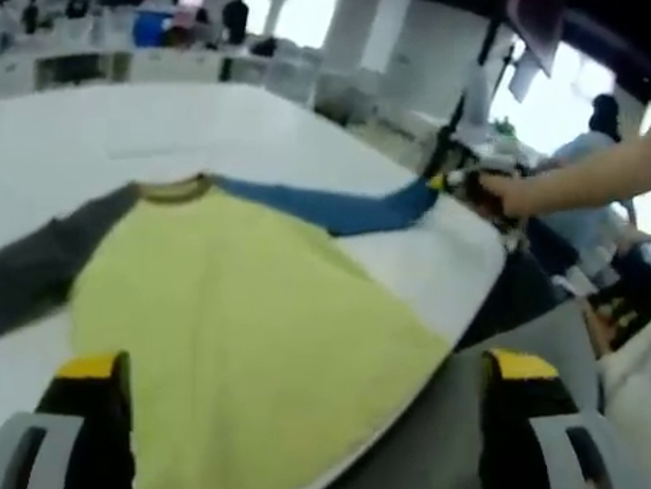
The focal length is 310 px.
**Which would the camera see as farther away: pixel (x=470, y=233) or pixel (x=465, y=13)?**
Pixel (x=465, y=13).

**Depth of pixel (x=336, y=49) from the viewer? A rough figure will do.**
Approximately 396 cm.

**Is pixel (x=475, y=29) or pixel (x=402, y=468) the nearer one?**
Pixel (x=402, y=468).

